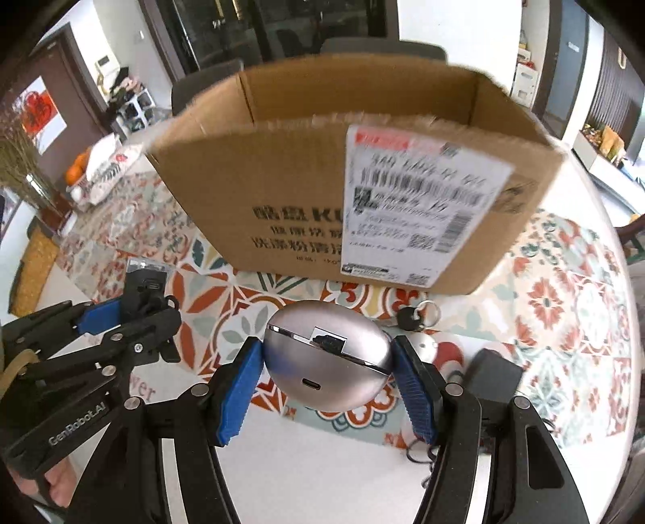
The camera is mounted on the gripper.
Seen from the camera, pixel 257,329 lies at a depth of two hundred thirteen millimetres.
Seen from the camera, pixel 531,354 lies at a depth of one hundred sixty-two millimetres.
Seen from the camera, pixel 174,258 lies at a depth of two hundred seventy millimetres.
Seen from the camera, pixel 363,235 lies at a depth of one hundred fifty-one millimetres.
